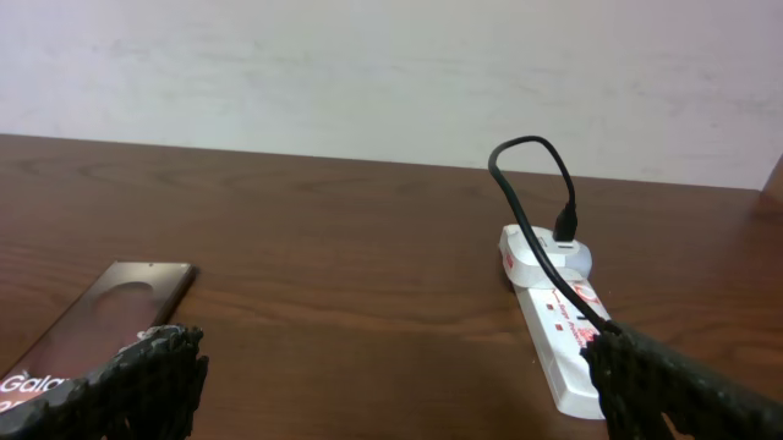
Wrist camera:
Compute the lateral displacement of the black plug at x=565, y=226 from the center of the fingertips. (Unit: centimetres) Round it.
Right 15 centimetres

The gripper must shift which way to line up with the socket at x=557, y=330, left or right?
Right

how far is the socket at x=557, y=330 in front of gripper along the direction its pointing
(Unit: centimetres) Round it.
Roughly 17 centimetres

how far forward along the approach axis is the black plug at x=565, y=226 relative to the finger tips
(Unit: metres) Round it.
Roughly 0.23 metres

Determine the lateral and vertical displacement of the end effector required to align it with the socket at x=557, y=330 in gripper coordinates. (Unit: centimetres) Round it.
Right 13 centimetres, down 13 centimetres

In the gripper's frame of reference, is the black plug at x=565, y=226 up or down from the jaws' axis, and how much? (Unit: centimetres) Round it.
Down 7 centimetres

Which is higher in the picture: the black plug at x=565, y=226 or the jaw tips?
The black plug at x=565, y=226

